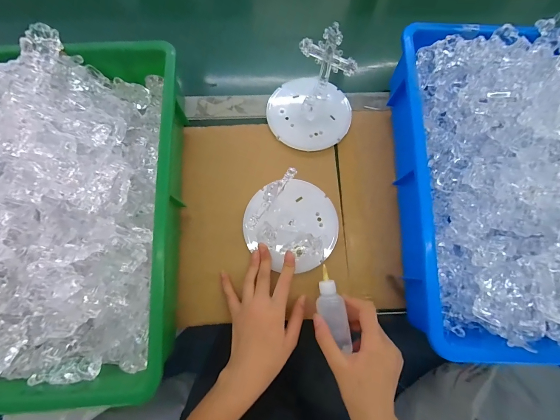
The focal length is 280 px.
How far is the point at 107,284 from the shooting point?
31.4 cm

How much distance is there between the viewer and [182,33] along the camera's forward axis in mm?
1094

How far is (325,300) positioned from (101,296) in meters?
0.252

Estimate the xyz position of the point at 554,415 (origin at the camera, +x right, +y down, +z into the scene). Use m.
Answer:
(0.617, 0.460, 0.643)

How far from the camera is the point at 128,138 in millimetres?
394

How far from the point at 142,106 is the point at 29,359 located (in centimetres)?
32.6

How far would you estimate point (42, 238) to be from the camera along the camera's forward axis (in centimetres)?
31.3

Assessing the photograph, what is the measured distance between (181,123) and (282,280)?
0.866 feet

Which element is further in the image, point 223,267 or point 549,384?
point 549,384

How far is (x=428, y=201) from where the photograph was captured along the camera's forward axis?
317mm

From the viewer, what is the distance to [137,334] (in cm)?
31.8

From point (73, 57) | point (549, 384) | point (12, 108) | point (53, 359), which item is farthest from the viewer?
point (549, 384)

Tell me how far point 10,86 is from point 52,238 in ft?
0.546

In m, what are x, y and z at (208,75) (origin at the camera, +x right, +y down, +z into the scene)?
(-0.335, -0.634, 1.286)

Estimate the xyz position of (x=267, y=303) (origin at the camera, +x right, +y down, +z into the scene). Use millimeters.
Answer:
(-15, 110, 335)

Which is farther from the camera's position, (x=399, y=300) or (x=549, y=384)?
(x=549, y=384)

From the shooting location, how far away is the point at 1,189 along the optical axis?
277 mm

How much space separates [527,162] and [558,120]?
54 millimetres

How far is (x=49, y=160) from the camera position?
0.298 meters

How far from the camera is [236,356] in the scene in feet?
1.063

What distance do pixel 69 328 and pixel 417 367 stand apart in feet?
3.307

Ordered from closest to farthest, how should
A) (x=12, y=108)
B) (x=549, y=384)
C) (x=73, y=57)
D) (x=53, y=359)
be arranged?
1. (x=12, y=108)
2. (x=53, y=359)
3. (x=73, y=57)
4. (x=549, y=384)
